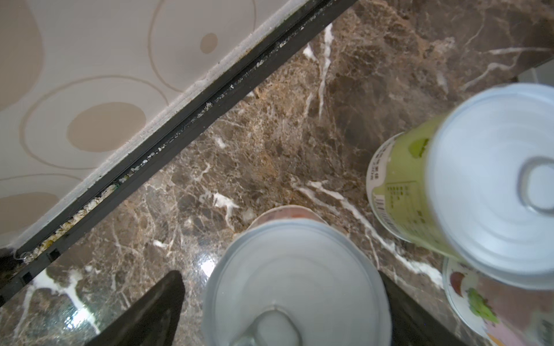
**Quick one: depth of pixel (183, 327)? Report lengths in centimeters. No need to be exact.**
14 centimeters

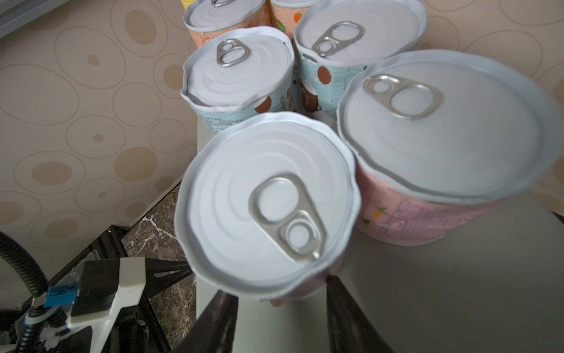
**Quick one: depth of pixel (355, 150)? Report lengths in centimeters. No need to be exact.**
8 centimeters

